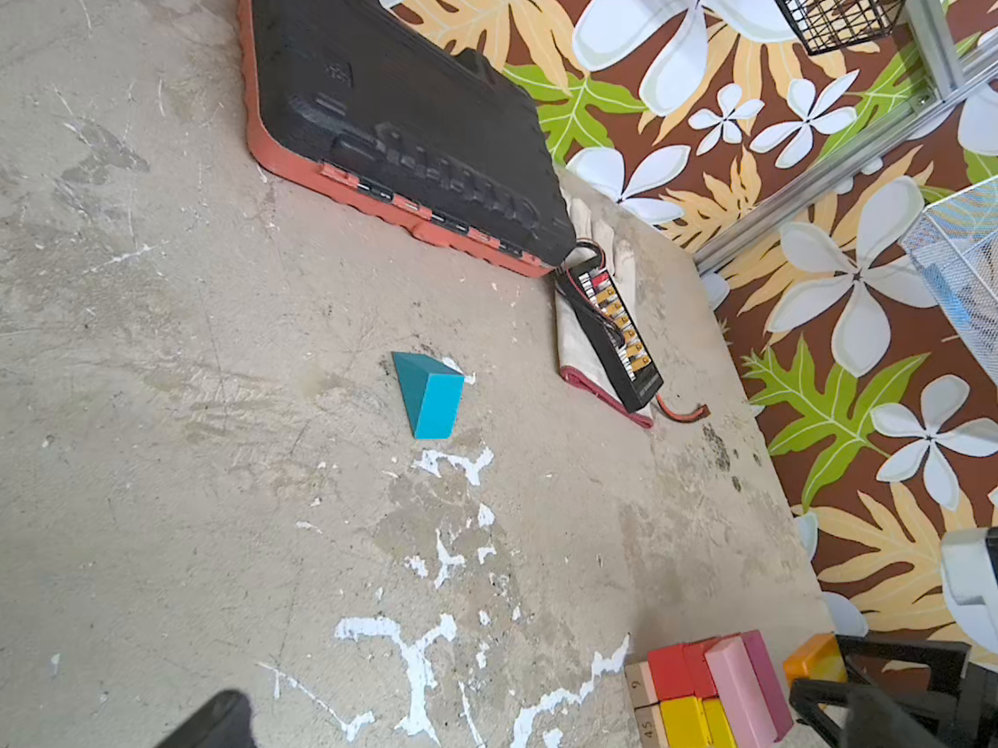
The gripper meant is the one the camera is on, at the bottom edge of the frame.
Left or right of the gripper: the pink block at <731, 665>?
Hmm, right.

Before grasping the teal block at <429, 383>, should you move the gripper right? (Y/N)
N

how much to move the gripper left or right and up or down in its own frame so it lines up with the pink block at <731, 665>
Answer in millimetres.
It's 120 mm right and 227 mm down.

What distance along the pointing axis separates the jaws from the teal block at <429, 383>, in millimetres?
Roughly 264 mm.

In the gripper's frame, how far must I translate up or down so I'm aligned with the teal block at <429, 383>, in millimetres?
Shift 71 mm down.

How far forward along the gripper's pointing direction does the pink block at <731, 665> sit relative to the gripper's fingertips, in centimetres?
20 cm from the fingertips.

